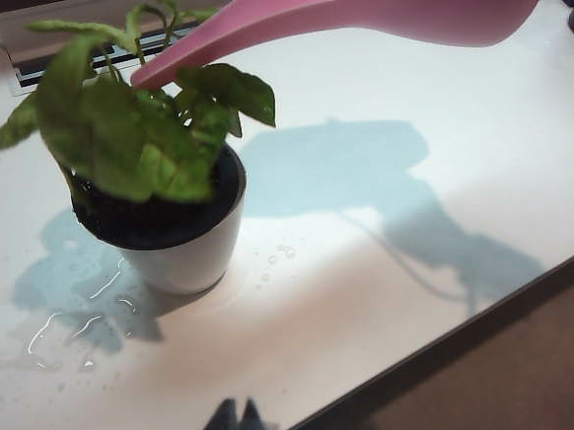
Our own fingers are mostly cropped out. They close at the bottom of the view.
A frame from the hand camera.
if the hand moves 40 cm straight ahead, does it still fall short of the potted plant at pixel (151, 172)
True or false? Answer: false
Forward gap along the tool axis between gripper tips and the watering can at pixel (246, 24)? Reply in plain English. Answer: Estimated 26.6 cm.
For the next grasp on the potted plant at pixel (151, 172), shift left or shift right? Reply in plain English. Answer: Left.
